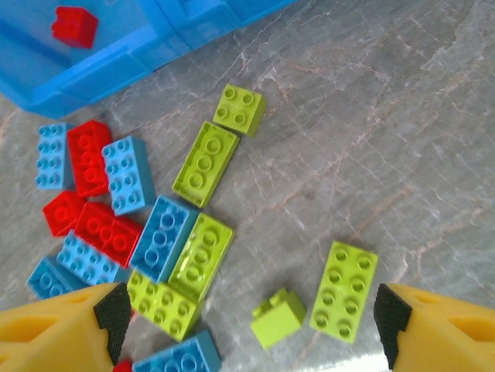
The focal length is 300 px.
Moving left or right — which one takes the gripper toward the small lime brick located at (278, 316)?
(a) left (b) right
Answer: b
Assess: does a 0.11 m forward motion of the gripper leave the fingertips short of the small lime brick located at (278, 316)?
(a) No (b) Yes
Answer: a
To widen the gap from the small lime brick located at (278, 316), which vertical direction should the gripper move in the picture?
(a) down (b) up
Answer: b
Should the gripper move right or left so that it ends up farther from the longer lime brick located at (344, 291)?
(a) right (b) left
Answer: b
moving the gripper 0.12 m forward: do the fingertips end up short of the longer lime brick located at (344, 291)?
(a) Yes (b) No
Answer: b
